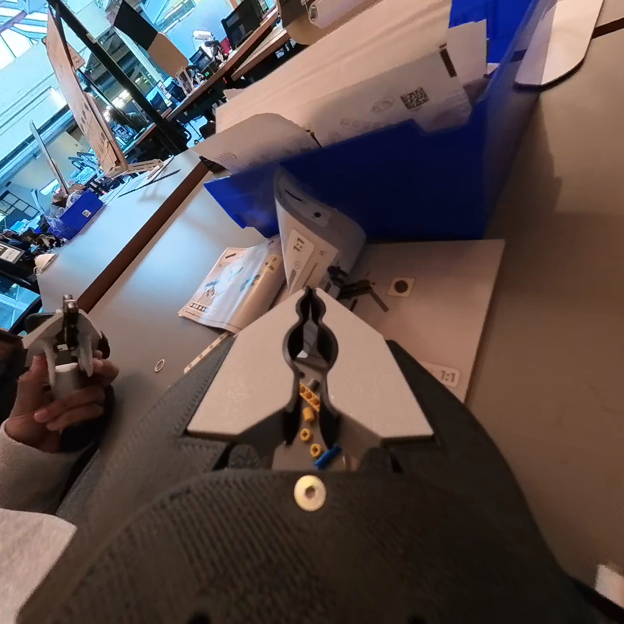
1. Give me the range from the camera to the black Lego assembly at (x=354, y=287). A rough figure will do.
23 centimeters
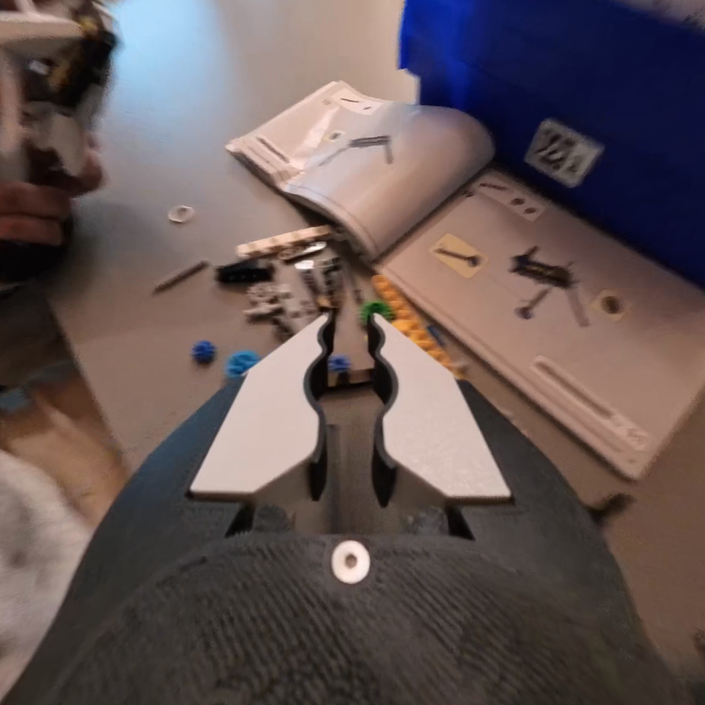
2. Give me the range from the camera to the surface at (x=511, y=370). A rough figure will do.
18 centimeters
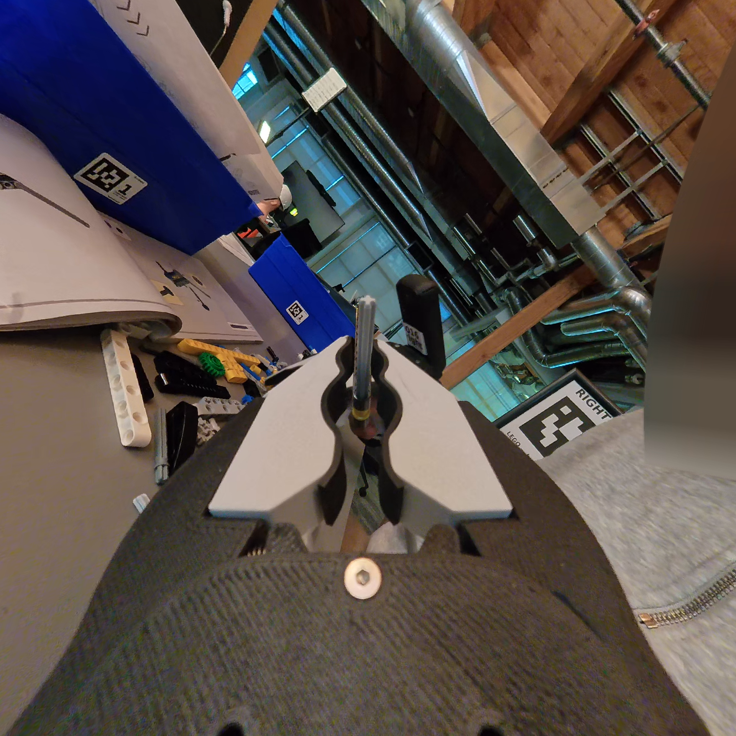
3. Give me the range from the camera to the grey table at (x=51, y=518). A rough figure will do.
9 centimeters
